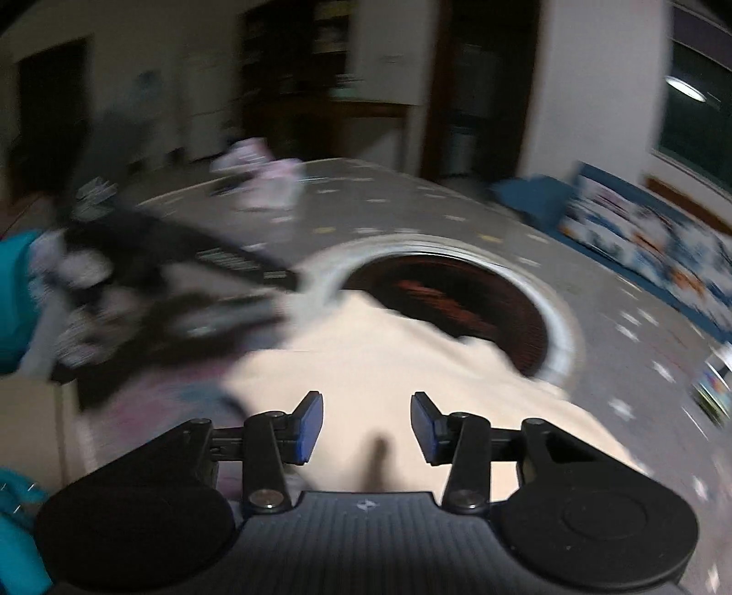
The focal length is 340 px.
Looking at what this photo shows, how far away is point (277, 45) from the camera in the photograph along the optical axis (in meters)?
2.939

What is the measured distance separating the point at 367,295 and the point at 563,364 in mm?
215

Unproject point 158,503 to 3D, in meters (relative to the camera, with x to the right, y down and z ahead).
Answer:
(-0.037, 0.034, 0.046)

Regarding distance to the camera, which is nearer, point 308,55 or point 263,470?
point 263,470

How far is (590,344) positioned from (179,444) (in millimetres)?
384

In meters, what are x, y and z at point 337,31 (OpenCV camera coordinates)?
(-0.261, -2.767, 2.444)

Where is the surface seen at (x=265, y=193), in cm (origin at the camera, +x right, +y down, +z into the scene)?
(-15.9, -19.6, 50.3)

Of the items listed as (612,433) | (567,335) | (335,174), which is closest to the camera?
(612,433)

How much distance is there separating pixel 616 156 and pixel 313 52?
3.024 metres

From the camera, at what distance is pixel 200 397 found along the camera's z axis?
0.230 metres

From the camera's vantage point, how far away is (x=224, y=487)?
0.580ft

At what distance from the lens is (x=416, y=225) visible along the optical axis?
50.7cm

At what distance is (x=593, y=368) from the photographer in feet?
0.936

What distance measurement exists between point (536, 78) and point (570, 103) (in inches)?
10.62

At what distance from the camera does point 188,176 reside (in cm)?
304.9

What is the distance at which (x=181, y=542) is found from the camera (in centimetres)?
3.9

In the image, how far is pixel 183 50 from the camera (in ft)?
9.203

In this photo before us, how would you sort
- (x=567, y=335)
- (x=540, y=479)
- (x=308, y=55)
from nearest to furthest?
(x=540, y=479) → (x=567, y=335) → (x=308, y=55)

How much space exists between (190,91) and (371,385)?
442.6 centimetres

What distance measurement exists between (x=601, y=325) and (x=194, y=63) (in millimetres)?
4571

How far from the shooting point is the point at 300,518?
0.165 feet

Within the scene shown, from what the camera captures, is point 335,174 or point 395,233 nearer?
point 395,233

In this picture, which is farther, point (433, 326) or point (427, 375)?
point (433, 326)
